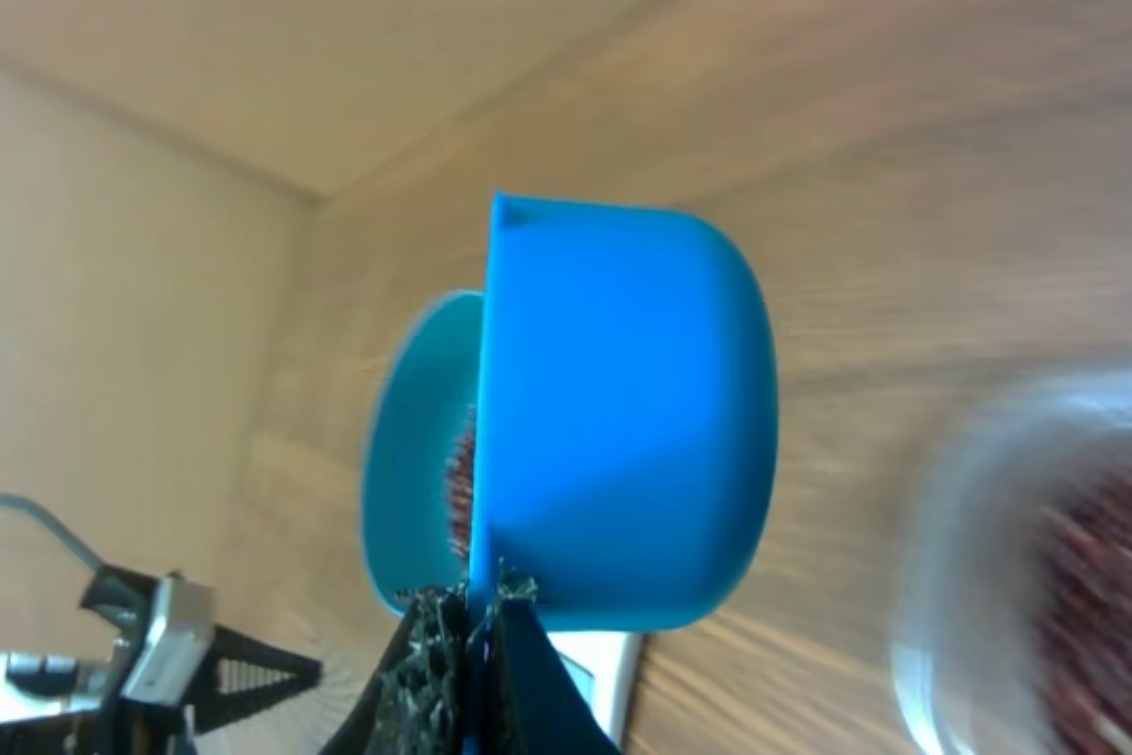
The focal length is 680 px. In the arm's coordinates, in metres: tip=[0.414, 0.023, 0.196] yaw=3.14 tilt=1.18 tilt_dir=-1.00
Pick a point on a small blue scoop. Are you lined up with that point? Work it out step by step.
Small blue scoop: at (623, 365)
Where the gripper would land if lowered straight down: (584, 632)
Error right in the picture ≈ 0.021 m
Error up in the picture ≈ 0.035 m
Picture right, in the arm's axes = (cos(yaw), sin(yaw)) = (cos(3.14), sin(3.14)) = (-1.000, 0.002)
Picture up, in the arm's axes = (-sin(yaw), cos(yaw)) = (-0.002, -1.000)
Move = error right * picture right + error up * picture up = 0.021 * (-1.000, 0.002) + 0.035 * (-0.002, -1.000) = (-0.021, -0.035) m
Target = tip + move = (0.414, 0.023) + (-0.021, -0.035) = (0.393, -0.012) m
Distance to move = sqrt((-0.021)^2 + (-0.035)^2) = 0.041 m
Lined up (within 0.02 m)? 0.041 >= 0.02, so no
